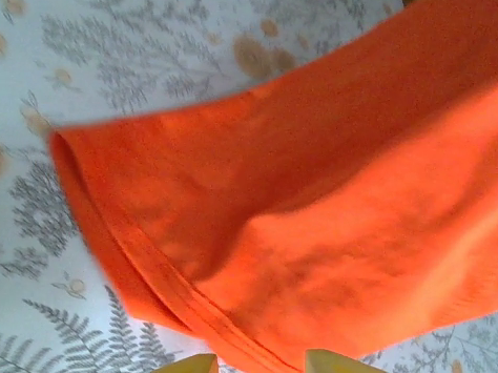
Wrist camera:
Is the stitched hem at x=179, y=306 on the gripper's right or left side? I'd say left.
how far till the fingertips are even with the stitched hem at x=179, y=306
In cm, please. 13.5 centimeters forward.
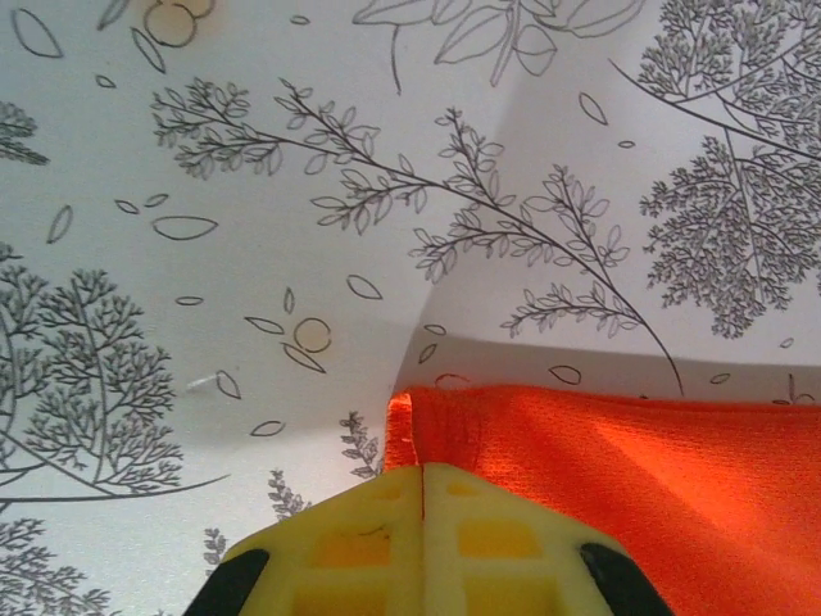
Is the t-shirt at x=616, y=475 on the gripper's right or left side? I'd say right.
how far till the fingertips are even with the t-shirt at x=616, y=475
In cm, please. 2.0 centimeters forward.
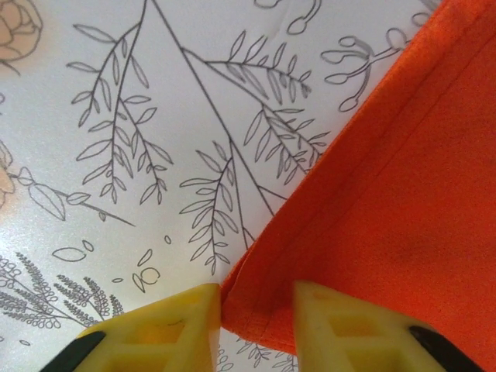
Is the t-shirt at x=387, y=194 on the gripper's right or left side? I'd say right.
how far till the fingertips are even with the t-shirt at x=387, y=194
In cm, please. 1.0 centimeters forward.
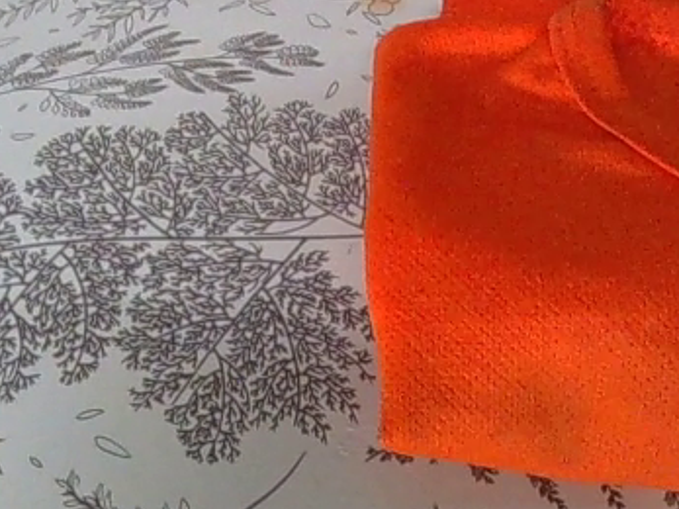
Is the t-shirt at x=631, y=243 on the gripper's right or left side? I'd say right.
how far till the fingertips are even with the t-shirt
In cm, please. 6.0 centimeters forward.
